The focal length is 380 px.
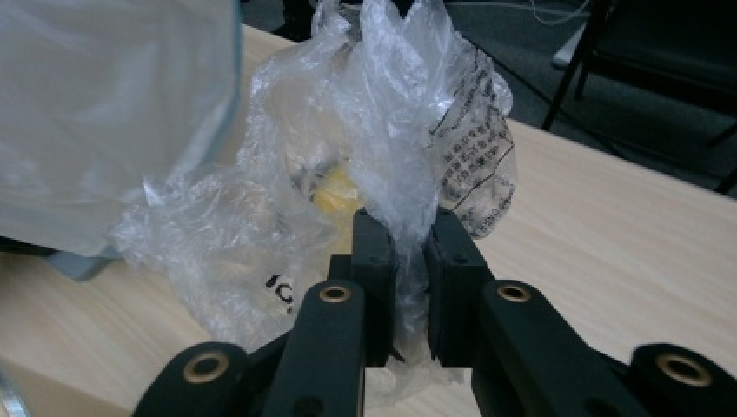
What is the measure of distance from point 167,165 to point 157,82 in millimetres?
57

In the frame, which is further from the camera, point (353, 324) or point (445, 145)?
point (445, 145)

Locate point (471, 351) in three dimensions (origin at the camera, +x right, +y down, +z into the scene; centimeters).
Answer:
(2.2, 3.0, 7.8)

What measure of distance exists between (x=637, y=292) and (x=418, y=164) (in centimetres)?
28.3

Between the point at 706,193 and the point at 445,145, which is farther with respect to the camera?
the point at 706,193

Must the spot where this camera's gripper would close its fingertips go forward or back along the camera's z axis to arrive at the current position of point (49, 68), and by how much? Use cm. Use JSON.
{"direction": "forward", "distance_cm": 7.3}

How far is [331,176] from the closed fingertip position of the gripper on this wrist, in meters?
0.035

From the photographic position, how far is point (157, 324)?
0.291 metres

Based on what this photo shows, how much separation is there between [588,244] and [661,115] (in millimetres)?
1356

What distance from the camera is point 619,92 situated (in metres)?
1.394

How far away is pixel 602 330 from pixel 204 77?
33.1 centimetres

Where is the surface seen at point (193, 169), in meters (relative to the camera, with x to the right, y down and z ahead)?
(-0.125, -0.027, 0.269)

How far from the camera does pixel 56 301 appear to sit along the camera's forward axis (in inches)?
12.08

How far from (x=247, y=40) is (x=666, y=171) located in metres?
1.275

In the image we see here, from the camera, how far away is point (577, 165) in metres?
0.364

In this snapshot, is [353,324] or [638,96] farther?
[638,96]

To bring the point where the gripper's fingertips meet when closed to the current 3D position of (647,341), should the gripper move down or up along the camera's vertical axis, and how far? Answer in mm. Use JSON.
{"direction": "down", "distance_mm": 88}

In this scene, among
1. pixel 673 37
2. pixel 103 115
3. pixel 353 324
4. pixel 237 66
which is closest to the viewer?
pixel 353 324

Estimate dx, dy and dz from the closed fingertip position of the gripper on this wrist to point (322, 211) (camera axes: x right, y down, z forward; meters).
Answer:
(-0.025, -0.005, 0.022)

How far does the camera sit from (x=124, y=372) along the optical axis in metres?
0.270

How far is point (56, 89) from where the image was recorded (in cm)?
19.1

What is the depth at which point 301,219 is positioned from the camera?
0.138 m

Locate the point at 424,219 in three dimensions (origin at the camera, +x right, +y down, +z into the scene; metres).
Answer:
(0.014, 0.003, 0.091)

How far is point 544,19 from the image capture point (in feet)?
5.593

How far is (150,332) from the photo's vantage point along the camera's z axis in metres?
0.286

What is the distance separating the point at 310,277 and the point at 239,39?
0.672 ft

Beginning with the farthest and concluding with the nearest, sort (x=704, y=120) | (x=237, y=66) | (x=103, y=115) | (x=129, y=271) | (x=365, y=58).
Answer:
(x=704, y=120)
(x=129, y=271)
(x=237, y=66)
(x=103, y=115)
(x=365, y=58)
